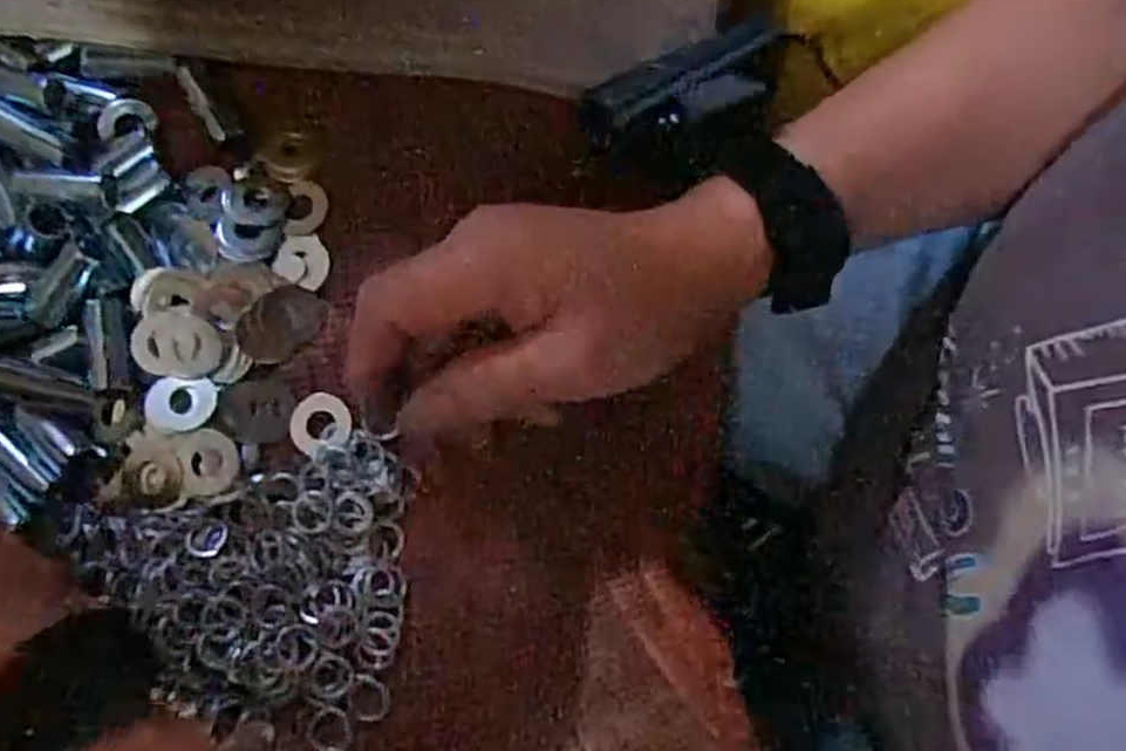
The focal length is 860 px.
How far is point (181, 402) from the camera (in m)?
0.292
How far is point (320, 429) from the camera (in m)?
0.297
